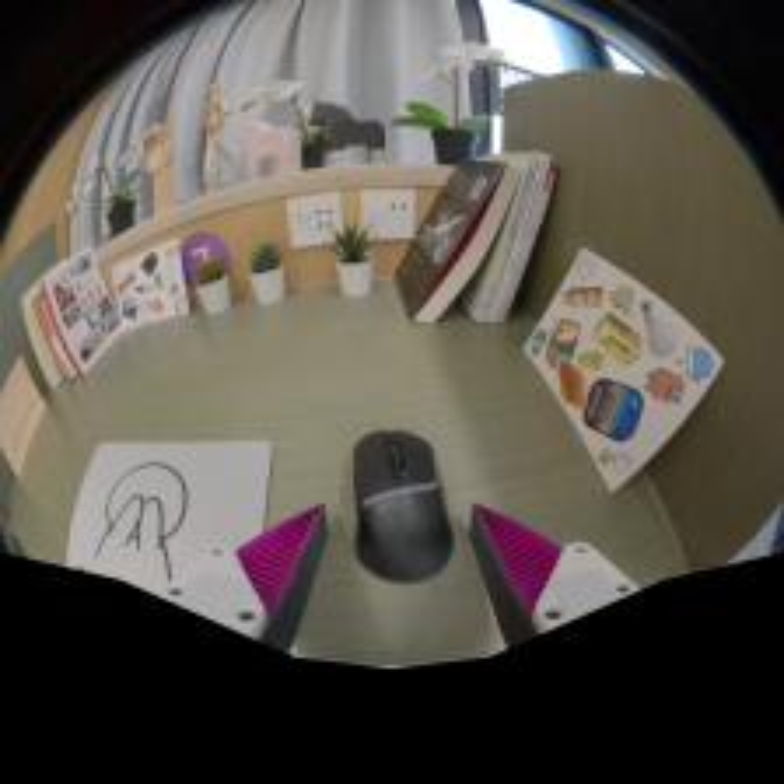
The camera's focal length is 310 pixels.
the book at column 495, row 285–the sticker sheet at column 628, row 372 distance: 20.8 centimeters
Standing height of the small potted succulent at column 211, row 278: 8.3 centimeters
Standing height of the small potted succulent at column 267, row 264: 8.7 centimeters
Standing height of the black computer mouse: 3.7 centimeters
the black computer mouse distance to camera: 16.2 centimeters
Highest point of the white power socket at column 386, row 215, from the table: 15.3 centimeters
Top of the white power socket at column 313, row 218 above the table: 15.4 centimeters
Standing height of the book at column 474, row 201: 20.3 centimeters
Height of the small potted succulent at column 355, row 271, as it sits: 10.1 centimeters
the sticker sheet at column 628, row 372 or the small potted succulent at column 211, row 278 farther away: the small potted succulent
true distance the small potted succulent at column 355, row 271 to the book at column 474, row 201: 20.1 centimeters
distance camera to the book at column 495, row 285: 35.7 centimeters
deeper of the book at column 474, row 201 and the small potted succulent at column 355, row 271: the small potted succulent
